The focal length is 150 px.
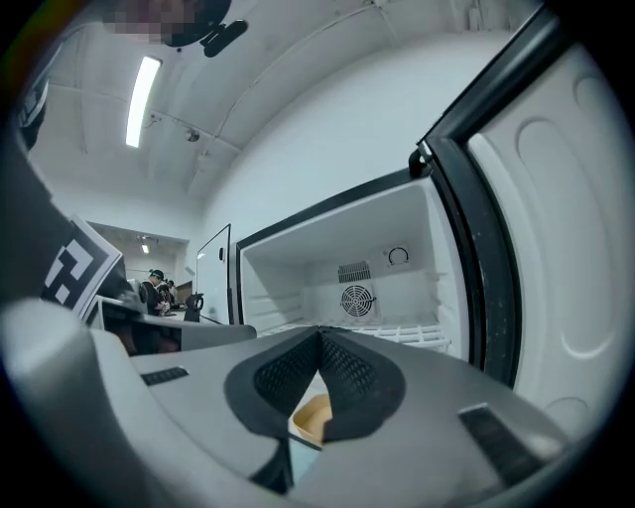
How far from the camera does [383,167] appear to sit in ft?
1.982

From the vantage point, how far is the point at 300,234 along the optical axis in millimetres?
259

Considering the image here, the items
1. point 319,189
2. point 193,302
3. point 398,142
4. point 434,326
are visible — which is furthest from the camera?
point 193,302

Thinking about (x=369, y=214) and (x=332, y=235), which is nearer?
(x=369, y=214)

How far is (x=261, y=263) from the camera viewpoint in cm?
35.9

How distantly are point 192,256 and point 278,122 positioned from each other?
96.86 inches

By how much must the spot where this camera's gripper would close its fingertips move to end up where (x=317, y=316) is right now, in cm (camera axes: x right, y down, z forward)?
(0.6, 13.9, 32.3)

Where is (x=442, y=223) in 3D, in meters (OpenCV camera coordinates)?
(0.130, -0.030, 0.130)

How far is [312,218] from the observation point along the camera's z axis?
0.220 meters

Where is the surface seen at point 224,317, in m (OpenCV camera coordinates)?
(-0.772, 0.535, 1.064)

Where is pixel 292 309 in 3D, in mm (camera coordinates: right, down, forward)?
(-75, 162, 409)

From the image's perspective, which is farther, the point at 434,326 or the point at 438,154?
the point at 434,326

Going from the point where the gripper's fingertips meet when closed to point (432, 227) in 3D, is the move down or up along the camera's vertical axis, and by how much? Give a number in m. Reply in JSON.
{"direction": "up", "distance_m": 0.083}

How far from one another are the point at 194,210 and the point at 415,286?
3283mm

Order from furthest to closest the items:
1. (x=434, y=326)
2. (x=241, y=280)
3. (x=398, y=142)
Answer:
(x=398, y=142), (x=241, y=280), (x=434, y=326)

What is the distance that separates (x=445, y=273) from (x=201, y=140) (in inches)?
94.96

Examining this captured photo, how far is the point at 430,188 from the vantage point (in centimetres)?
14.0

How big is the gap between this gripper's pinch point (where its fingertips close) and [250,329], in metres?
0.072

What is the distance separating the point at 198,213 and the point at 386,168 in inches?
121.10

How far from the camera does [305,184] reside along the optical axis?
0.877 meters

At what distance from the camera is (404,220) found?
223mm

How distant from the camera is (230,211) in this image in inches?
58.01

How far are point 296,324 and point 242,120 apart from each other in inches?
83.49

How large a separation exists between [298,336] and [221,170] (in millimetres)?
2699

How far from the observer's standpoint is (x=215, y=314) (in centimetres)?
119.1

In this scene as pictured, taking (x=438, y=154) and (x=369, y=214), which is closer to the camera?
(x=438, y=154)

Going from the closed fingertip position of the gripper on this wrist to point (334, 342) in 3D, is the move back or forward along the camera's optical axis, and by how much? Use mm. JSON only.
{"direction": "back", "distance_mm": 23}
